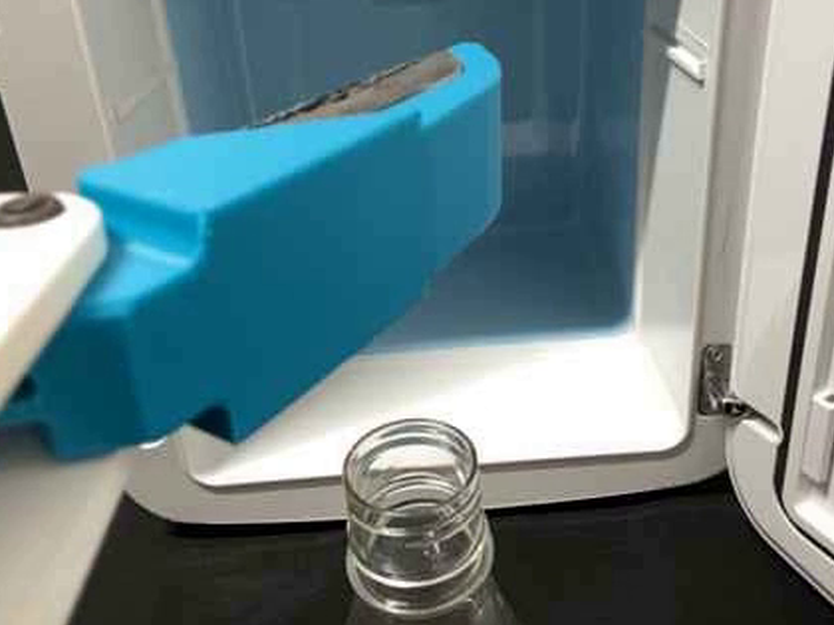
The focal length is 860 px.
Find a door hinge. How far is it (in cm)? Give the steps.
Pixel: (719, 399)
Edges: (723, 344), (723, 413)
Size in pixels = 413 - 344 = 69 px
True size ≈ 2.7 cm
Depth = focal length * true size / size in pixels = 860 * 2.7 / 69 = 33.7 cm
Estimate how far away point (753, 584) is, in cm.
35.6
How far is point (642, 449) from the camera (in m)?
0.377
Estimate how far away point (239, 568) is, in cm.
36.7
